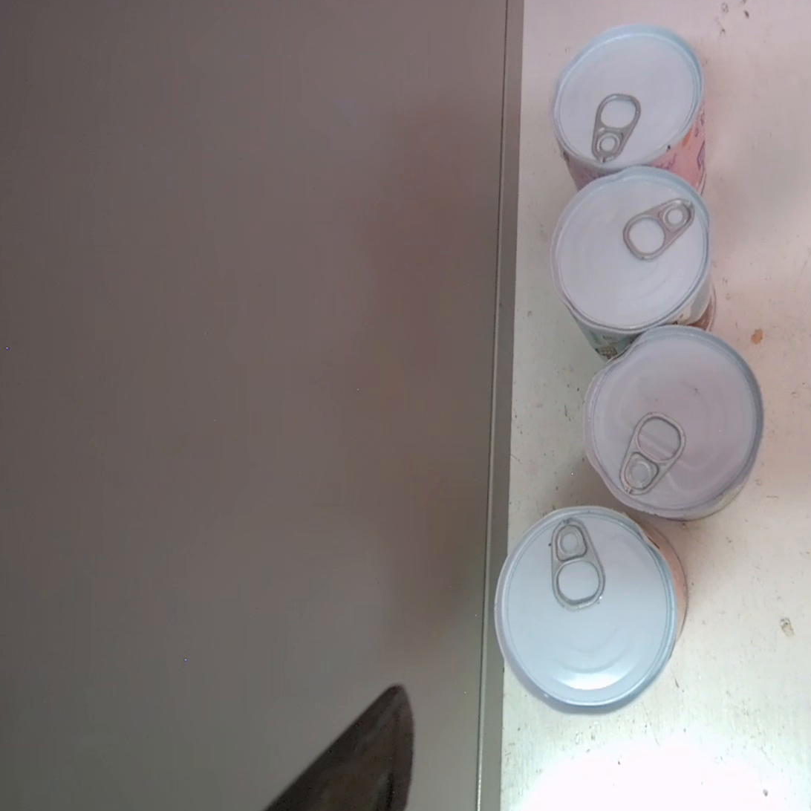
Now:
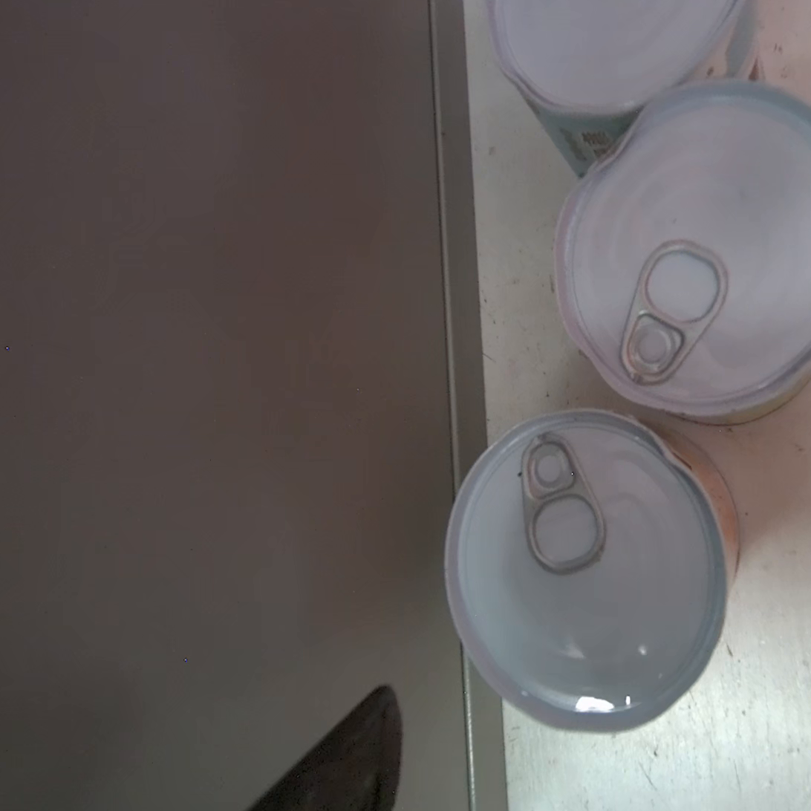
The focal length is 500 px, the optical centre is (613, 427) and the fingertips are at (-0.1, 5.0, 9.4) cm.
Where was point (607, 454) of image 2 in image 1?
[607, 535]
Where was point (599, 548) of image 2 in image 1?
[599, 594]
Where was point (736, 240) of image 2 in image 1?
[691, 416]
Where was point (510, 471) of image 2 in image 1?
[544, 542]
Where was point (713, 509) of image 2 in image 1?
[671, 574]
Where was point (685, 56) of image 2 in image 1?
[668, 308]
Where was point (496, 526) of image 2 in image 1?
[532, 575]
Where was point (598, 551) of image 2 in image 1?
[598, 596]
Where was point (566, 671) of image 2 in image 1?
[571, 674]
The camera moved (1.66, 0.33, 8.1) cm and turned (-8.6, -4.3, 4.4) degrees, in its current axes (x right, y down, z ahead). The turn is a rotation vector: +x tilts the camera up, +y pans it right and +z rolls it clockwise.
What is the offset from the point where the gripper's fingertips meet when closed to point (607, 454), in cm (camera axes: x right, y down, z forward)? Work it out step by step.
Match in image 1: (607, 535)
Lens distortion: small
Corrected for the turn = (607, 535) rotated by (8.6, 4.3, -4.4) degrees = (650, 457)
Parallax in x = 650 - 607 = 43 px
Pixels from centre = 650 - 613 = 37 px
Depth = (focal length * move right - pixels from centre * move ahead) / parallax = (500 * 1.66 - 37 * 8.1) / 43 = (830 - 299.7) / 43 = 530.3 / 43 = 12.3 cm
Right of the camera = (x - centre x) * depth / focal length = (607 - 613) * 12.3 / 500 = -0.1 cm
Down from the camera = (y - centre y) * depth / focal length = (454 - 427) * 12.3 / 500 = 0.7 cm
Offset = (right, down, depth) - fingertips = (-0.1, 0.7, 12.3) - (-0.1, 5.0, 9.4) = (0.0, -4.3, 2.9) cm
Between the fingers? no
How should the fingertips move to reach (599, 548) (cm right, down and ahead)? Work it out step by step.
Match in image 1: (599, 594)
Lens distortion: small
Corrected for the turn = (599, 594) rotated by (8.6, 4.3, -4.4) degrees = (646, 513)
Parallax in x = 646 - 599 = 47 px
Pixels from centre = 646 - 613 = 33 px
Depth = (focal length * move right - pixels from centre * move ahead) / parallax = (500 * 1.66 - 33 * 8.1) / 47 = (830 - 267.3) / 47 = 562.7 / 47 = 12.0 cm
Right of the camera: about -0.3 cm
Down from the camera: about 2.7 cm
Offset = (right, down, depth) - fingertips = (-0.3, 2.7, 12.0) - (-0.1, 5.0, 9.4) = (-0.2, -2.3, 2.6) cm
Between the fingers? no
